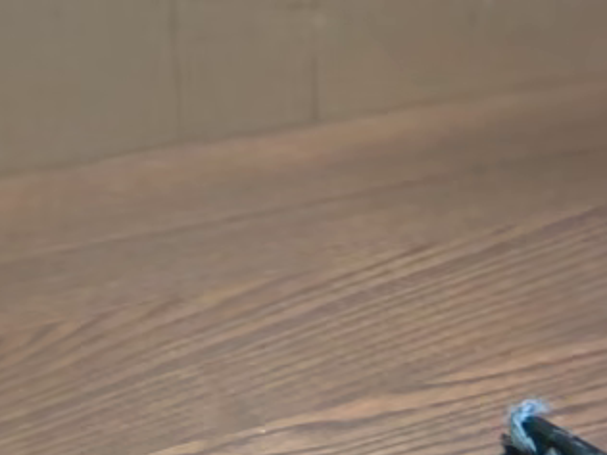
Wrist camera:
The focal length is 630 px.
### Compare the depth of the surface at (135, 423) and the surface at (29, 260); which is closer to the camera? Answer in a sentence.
When the surface at (135, 423) and the surface at (29, 260) are compared by distance to the camera, the closer is the surface at (135, 423).

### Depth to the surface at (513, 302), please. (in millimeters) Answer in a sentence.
As far as I can tell, the surface at (513, 302) is 412 mm from the camera.

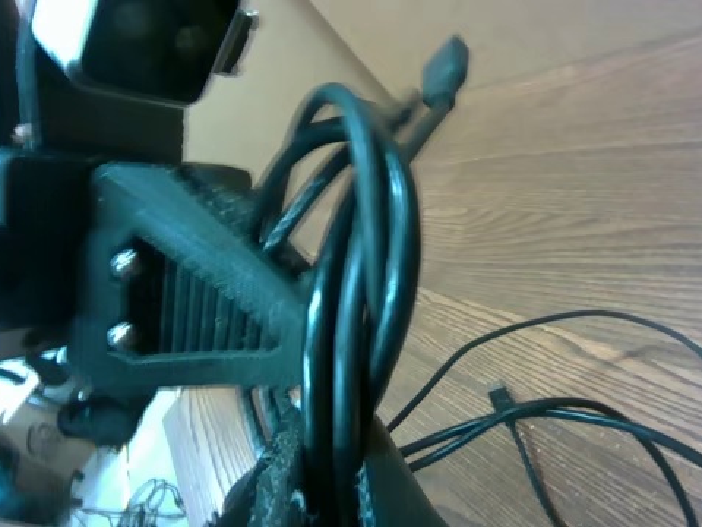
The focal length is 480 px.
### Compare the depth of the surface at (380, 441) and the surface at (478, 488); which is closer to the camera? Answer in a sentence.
When the surface at (380, 441) and the surface at (478, 488) are compared by distance to the camera, the closer is the surface at (380, 441).

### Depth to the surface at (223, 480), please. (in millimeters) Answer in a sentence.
As far as I can tell, the surface at (223, 480) is 645 mm from the camera.

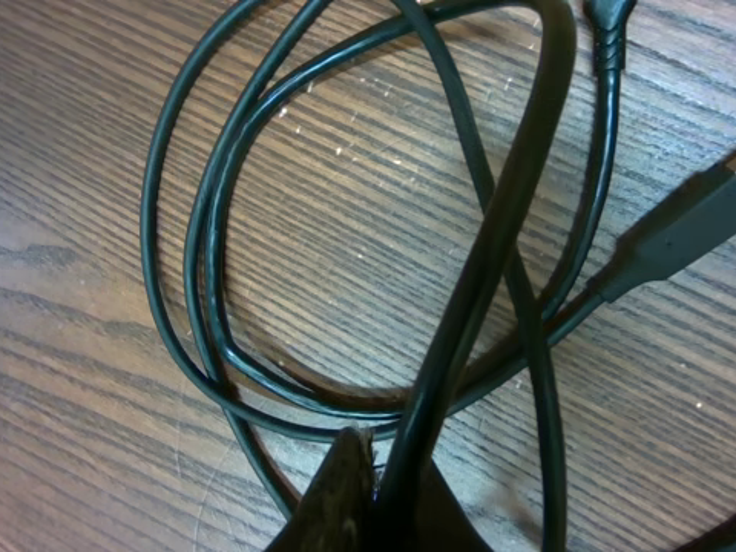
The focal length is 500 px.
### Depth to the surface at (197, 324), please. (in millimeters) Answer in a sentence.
As far as I can tell, the surface at (197, 324) is 157 mm from the camera.

